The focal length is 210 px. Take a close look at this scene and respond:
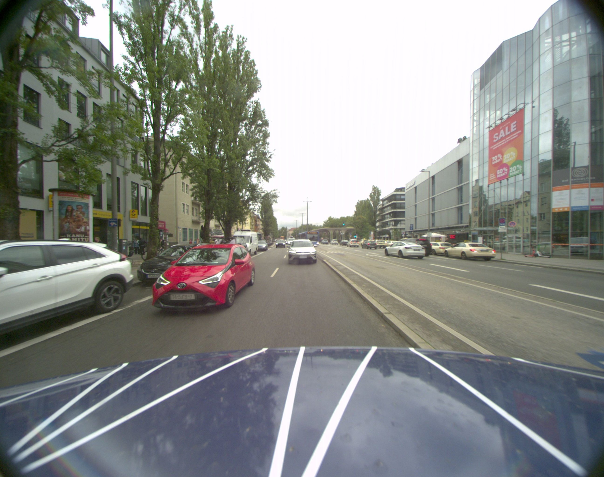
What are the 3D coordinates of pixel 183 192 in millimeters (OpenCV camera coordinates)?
(-21752, -8748, 38505)

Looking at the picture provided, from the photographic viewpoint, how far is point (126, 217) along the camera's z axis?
868 inches

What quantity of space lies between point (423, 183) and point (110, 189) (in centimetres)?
6651

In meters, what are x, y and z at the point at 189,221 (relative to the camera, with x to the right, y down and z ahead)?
(-21.94, -3.74, 41.00)

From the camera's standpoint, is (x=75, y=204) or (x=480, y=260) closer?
(x=75, y=204)

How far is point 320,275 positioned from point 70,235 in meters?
12.2

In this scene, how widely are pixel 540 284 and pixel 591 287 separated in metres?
1.40

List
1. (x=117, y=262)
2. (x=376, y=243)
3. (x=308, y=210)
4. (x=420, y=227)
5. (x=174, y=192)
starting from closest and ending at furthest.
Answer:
(x=117, y=262), (x=376, y=243), (x=174, y=192), (x=420, y=227), (x=308, y=210)

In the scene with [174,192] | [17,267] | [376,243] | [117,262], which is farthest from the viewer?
[174,192]

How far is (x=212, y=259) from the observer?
6.43m

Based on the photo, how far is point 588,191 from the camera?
703 inches

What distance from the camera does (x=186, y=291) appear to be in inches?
169

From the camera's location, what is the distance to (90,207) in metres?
11.1

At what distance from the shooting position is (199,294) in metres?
4.33

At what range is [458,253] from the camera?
1842 cm

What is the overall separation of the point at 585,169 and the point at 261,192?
31.4 meters

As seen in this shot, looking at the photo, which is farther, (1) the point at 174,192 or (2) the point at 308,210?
(2) the point at 308,210

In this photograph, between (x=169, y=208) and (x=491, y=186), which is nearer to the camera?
(x=491, y=186)

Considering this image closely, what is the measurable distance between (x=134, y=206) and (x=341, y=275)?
93.1 feet

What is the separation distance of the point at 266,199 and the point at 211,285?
25304 millimetres

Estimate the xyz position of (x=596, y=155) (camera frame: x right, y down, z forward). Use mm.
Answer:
(24635, -7125, 17833)

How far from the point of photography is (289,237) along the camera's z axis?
50035 millimetres

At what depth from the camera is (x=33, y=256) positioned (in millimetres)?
3607
